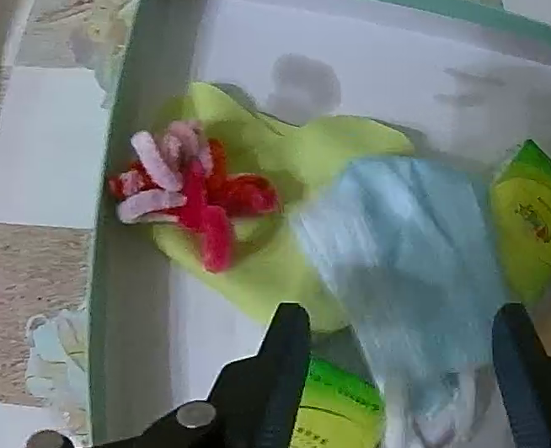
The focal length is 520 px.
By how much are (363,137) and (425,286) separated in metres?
0.07

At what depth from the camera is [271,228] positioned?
186 mm

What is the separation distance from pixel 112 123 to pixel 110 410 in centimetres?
9.7

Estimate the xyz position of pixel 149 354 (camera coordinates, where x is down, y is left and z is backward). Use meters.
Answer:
(0.047, 0.047, -0.180)

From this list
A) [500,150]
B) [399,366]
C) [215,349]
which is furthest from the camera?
[500,150]

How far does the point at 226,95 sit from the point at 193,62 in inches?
1.05

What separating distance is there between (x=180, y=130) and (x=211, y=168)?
16 mm

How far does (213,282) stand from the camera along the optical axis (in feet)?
0.60

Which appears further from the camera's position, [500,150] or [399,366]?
[500,150]

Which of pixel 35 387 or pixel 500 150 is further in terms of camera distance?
pixel 500 150

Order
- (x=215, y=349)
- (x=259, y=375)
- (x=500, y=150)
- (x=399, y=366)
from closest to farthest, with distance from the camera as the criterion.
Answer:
(x=259, y=375) < (x=399, y=366) < (x=215, y=349) < (x=500, y=150)

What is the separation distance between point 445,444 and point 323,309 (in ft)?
0.23

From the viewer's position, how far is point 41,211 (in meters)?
0.19

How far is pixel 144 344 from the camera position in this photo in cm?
18.1

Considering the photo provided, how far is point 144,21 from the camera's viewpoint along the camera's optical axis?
0.625 feet

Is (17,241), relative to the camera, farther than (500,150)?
No

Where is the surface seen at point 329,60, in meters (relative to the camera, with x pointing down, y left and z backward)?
(-0.073, -0.023, -0.223)

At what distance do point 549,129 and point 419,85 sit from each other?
0.08 meters

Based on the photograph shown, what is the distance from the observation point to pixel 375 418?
6.52 inches

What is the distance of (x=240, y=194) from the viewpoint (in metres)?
0.18

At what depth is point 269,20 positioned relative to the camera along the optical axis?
0.22 m

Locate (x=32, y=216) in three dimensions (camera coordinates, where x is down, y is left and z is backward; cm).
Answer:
(-0.1, 9.6, -18.7)

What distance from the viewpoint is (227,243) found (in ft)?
0.55
